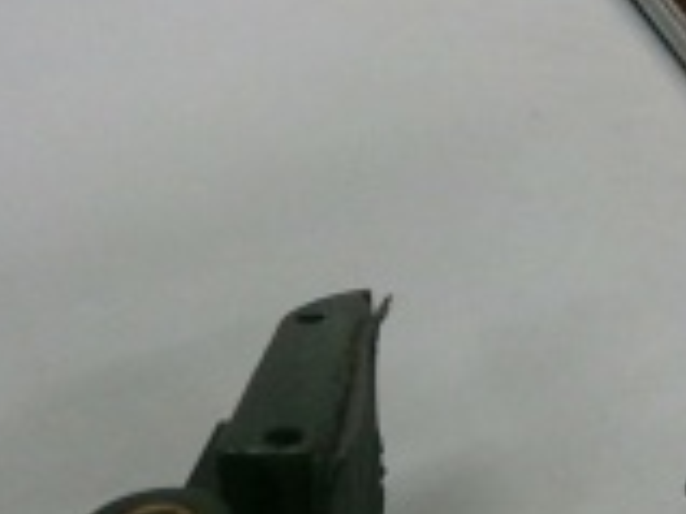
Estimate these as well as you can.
**Question:** How much distance separates the camera from the spot at (92, 123)? In centimeters, please.
**Answer:** 16.3 centimetres

**Question:** Depth-wise, which is further back, the spot at (10, 339) or the spot at (381, 58)?
**Answer:** the spot at (381, 58)

**Question:** Do you think the spot at (312, 343) or the spot at (204, 434) is closer to the camera?
**Answer:** the spot at (312, 343)

**Question:** What's the spatial distance between the spot at (381, 58) and the spot at (92, 123)? In centimeters, please.
**Answer:** 5.5 centimetres

**Question:** Estimate how far from the lens the spot at (424, 399) is. In centimeters, please.
**Answer:** 14.0 centimetres

**Question:** How far off is the spot at (10, 429) from whoever took this picture? In centimeters, please.
**Answer:** 13.0 centimetres

**Question:** need distance the spot at (204, 434) to the spot at (424, 399)
In centimeters, please.
**Answer:** 3.2 centimetres

**Question:** How distant is the spot at (312, 343) from the spot at (10, 339)? In centimeters, please.
**Answer:** 6.4 centimetres

